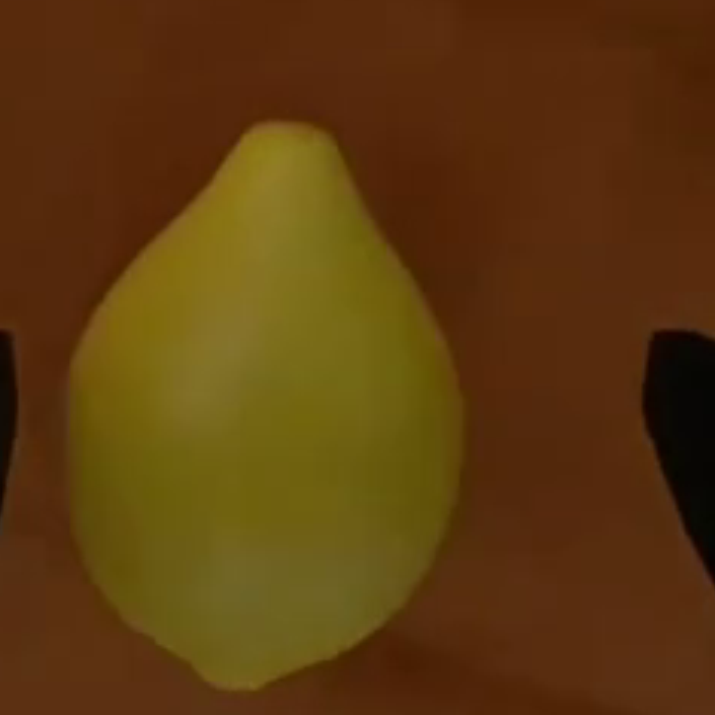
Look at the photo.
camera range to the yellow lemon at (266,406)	0.105 metres
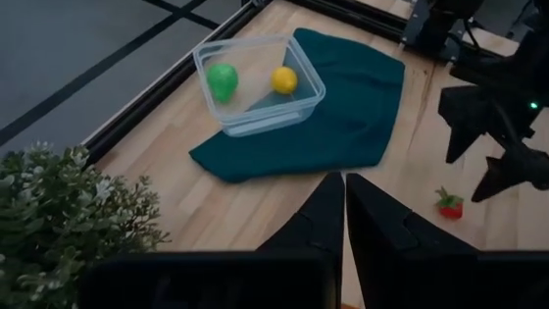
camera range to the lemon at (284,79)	0.526 metres
